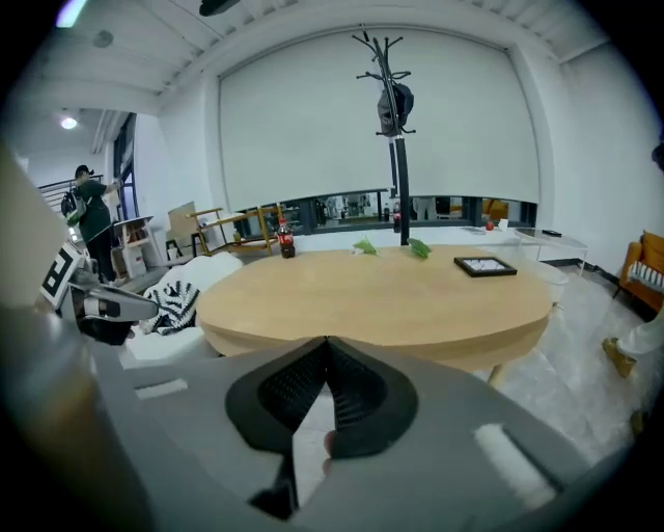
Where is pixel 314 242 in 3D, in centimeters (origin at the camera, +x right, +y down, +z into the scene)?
(-10.4, -13.2, 132.3)

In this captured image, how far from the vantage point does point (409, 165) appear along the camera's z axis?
1.109 meters

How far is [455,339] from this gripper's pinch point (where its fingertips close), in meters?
0.215

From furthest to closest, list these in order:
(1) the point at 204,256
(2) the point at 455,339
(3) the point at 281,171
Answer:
1. (3) the point at 281,171
2. (1) the point at 204,256
3. (2) the point at 455,339

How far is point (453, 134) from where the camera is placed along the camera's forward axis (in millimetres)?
910

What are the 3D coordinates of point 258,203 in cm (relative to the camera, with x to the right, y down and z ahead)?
(-70.1, -56.5, 150.1)

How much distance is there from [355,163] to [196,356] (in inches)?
62.87

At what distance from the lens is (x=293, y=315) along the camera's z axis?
0.952ft

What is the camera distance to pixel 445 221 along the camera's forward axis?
1.292 m

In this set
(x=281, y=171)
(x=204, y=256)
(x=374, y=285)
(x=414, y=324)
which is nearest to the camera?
(x=414, y=324)

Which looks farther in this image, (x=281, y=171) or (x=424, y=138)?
(x=281, y=171)

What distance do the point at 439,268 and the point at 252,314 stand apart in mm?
488

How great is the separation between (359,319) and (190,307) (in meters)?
0.790

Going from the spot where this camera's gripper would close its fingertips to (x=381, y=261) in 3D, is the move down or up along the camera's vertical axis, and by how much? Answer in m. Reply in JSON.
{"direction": "up", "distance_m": 0.043}

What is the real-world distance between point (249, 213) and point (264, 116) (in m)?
1.160

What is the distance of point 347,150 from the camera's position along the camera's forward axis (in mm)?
1172

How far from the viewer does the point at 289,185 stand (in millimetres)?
1378

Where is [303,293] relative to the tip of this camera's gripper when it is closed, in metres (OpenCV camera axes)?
(-0.049, 0.031, 0.261)

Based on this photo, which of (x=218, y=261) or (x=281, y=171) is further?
(x=281, y=171)

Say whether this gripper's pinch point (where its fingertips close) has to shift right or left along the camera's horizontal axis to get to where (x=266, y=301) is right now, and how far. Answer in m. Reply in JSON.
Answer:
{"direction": "left", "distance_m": 0.135}

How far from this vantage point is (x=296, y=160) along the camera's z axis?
1.285m

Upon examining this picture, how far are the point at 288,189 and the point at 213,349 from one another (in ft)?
4.438

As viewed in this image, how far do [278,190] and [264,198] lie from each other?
18.7 centimetres

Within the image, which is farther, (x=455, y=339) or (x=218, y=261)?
(x=218, y=261)

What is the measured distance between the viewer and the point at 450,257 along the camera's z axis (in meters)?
0.448

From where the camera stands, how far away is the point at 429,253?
0.498 metres

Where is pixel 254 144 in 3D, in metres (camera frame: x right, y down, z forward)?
(-0.722, -1.129, 1.295)
